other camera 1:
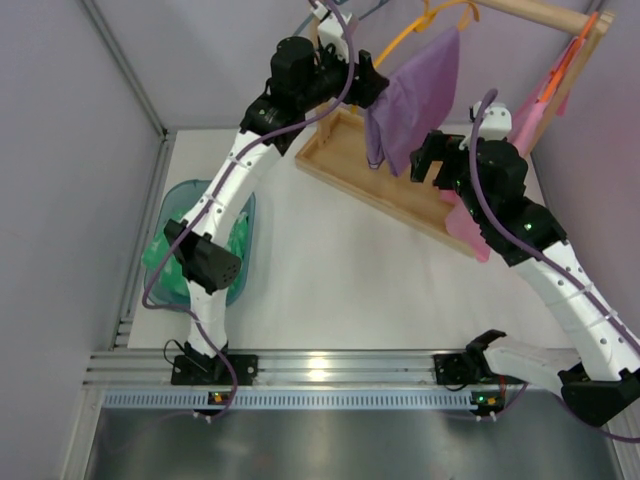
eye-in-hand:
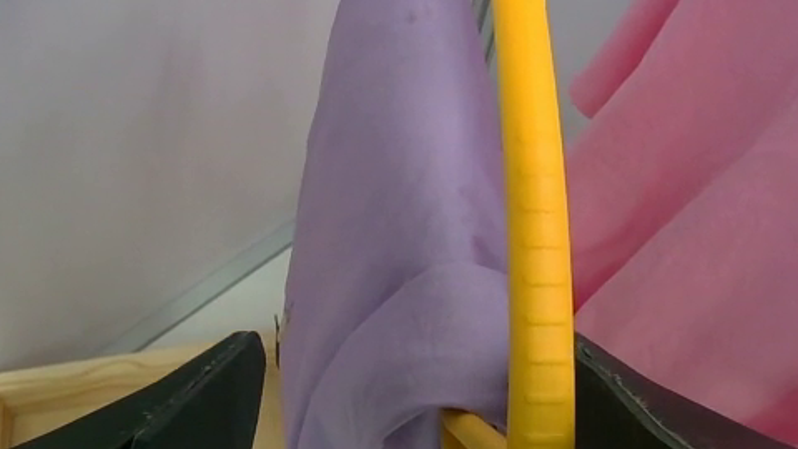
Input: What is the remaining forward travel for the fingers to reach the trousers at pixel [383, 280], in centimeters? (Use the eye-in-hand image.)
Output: 3.9 cm
